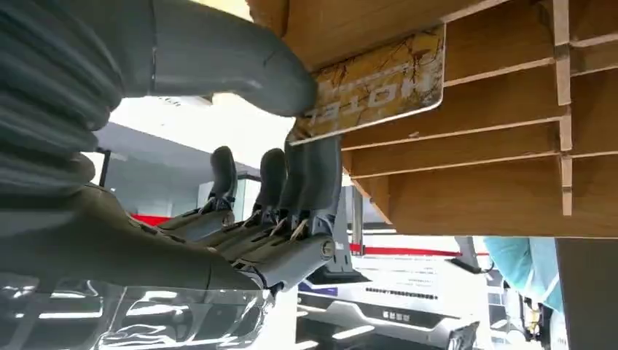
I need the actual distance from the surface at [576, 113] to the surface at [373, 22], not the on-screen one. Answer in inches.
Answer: Close to 3.8in.
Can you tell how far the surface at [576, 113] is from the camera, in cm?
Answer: 13.2cm or so.
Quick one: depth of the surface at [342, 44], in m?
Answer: Roughly 0.121m.
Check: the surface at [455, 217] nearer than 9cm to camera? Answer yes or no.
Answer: no
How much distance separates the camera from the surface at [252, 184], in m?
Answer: I'd estimate 3.033m.
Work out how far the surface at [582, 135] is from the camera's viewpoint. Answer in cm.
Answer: Around 12.8cm.
